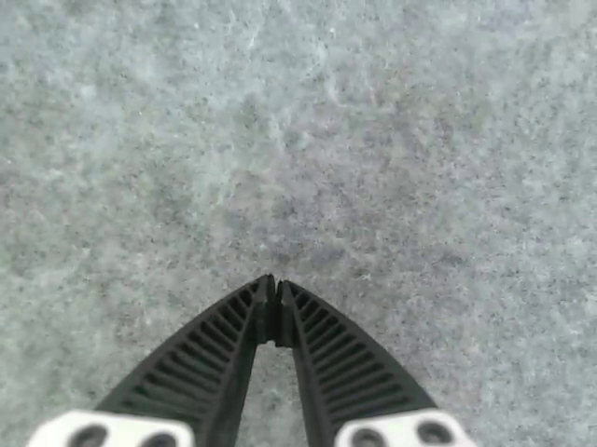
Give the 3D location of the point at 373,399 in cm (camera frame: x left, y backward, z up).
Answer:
(-1.5, -8.3, -3.6)

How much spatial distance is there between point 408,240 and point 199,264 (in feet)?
0.256

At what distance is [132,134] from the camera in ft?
0.504

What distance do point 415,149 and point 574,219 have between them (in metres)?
0.072

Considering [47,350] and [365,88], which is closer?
[47,350]

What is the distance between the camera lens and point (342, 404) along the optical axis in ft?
0.269

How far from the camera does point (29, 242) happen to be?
0.142 m

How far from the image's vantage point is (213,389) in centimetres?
8.6

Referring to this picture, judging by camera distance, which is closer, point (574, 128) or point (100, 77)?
point (100, 77)

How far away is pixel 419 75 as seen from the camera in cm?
17.4

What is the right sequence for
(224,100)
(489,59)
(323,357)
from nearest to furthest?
(323,357) < (224,100) < (489,59)

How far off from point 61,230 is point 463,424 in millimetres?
156

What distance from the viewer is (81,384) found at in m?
0.136

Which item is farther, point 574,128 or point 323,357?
point 574,128

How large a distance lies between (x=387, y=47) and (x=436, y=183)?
59 millimetres

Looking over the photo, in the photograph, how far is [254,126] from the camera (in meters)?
0.160

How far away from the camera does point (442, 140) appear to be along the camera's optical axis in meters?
0.171

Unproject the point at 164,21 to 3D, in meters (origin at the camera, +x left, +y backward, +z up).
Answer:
(0.049, -0.162, 0.074)

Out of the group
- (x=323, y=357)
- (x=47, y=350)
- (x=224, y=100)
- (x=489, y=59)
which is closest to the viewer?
(x=323, y=357)

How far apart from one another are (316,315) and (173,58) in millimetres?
112

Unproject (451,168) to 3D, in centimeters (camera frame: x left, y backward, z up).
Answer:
(-6.3, -16.9, 2.0)

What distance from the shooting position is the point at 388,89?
0.559 ft

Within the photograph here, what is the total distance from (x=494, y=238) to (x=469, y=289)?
23 millimetres
